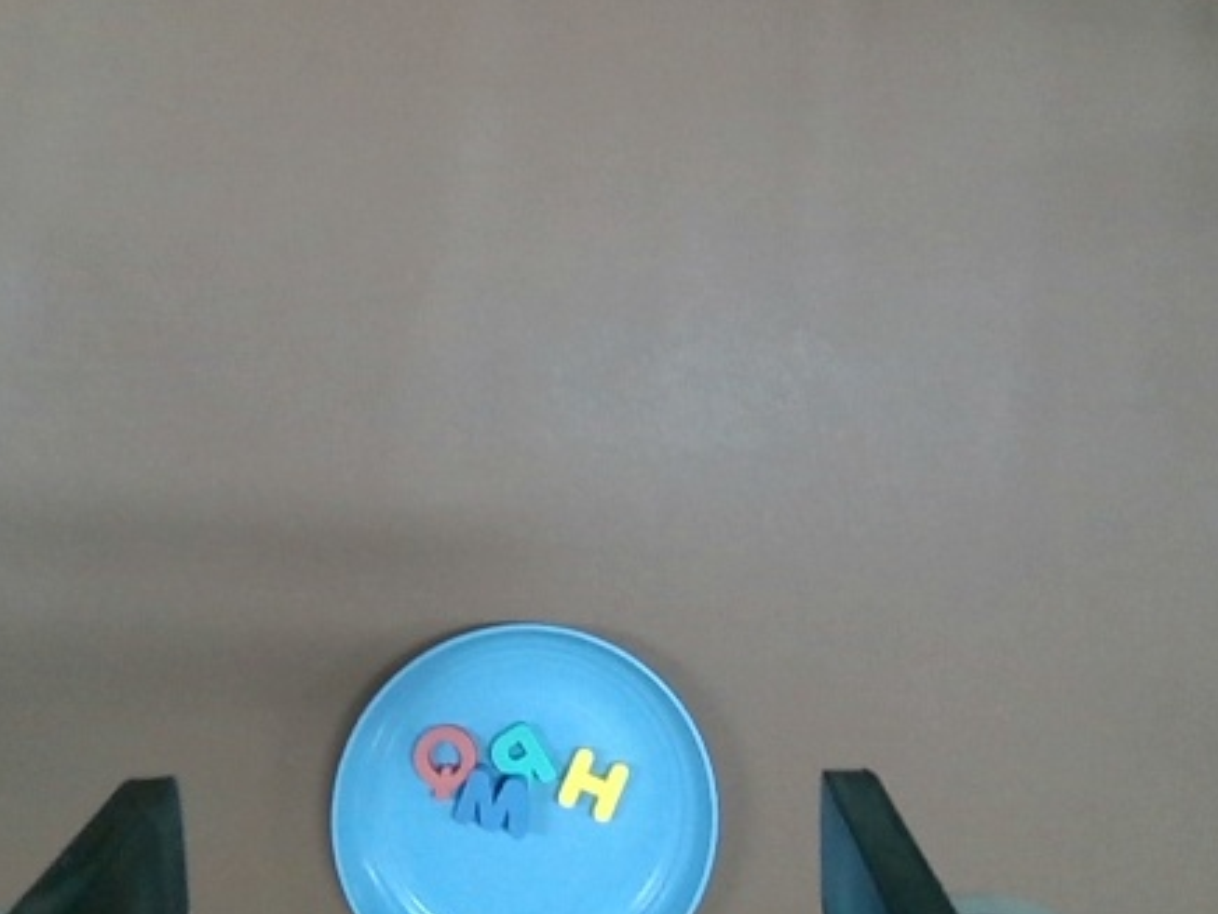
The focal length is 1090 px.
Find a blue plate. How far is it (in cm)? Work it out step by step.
Position in the image: (518, 904)
Endpoints: (333, 818), (716, 818)
Size in the image = 716 - 333 = 383 px
Real size ≈ 19.6 cm
Distance from the camera = focal length × real size / size in the image = 1090 × 19.6 / 383 = 55.8 cm
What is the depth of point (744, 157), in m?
0.60
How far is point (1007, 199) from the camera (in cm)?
60.0
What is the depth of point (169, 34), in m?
0.59
